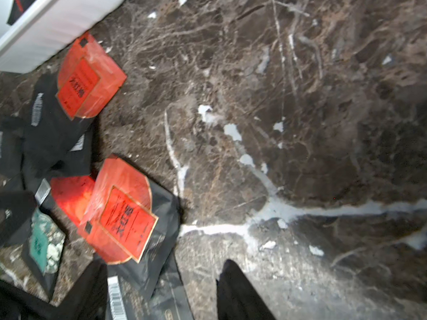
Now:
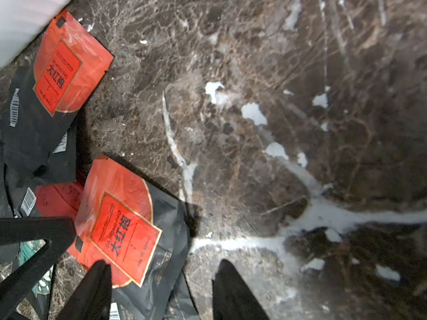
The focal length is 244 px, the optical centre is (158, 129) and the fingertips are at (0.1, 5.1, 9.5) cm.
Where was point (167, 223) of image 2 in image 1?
[163, 212]
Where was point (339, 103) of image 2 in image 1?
[291, 129]
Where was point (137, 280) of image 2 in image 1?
[136, 257]
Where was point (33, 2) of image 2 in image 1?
[63, 26]
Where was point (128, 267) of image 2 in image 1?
[129, 246]
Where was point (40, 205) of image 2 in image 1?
[55, 194]
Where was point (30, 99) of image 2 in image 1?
[53, 104]
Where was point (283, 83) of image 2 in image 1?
[254, 111]
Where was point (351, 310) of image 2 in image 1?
[291, 278]
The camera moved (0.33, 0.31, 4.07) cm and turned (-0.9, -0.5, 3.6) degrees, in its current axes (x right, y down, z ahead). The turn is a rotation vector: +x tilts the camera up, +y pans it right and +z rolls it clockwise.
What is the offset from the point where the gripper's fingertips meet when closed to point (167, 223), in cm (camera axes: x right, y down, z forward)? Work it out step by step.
Same point in image 1: (163, 212)
Lens distortion: small
Corrected for the turn = (163, 212) rotated by (0.9, 0.5, -3.6) degrees = (170, 207)
Shift in y = 207 − 223 = -16 px
Pixels from centre = 207 − 129 = 78 px
Depth = (focal length × move down − pixels from centre × move ahead) ÷ shift = (244 × 0.31 − 78 × 4.07) ÷ (-16) = (75.64 − 317.46) ÷ (-16) = -241.82 ÷ (-16) = 15.1 cm
Right of the camera ≈ 0.6 cm
Down from the camera ≈ 5.4 cm
Offset = (right, down, depth) − fingertips = (0.6, 5.4, 15.1) − (0.1, 5.1, 9.5) = (0.5, 0.3, 5.6) cm
If I closed now, would that point be between the fingertips? no
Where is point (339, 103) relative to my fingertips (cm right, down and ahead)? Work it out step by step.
Same point in image 1: (291, 129)
Lens distortion: small
Corrected for the turn = (291, 129) rotated by (0.9, 0.5, -3.6) degrees = (293, 117)
Shift in x = 293 − 339 = -46 px
Pixels from centre = 293 − 158 = 135 px
Depth = (focal length × move right − pixels from centre × move ahead) ÷ shift = (244 × 0.33 − 135 × 4.07) ÷ (-46) = (80.52 − 549.45) ÷ (-46) = -468.93 ÷ (-46) = 10.2 cm
Right of the camera = (x − centre x) × depth ÷ focal length = (339 − 158) × 10.2 ÷ 244 = 7.6 cm
Down from the camera = (y − centre y) × depth ÷ focal length = (103 − 129) × 10.2 ÷ 244 = -1.1 cm
Offset = (right, down, depth) − fingertips = (7.6, -1.1, 10.2) − (0.1, 5.1, 9.5) = (7.5, -6.2, 0.7) cm
If I closed now, would that point be between the fingertips? no
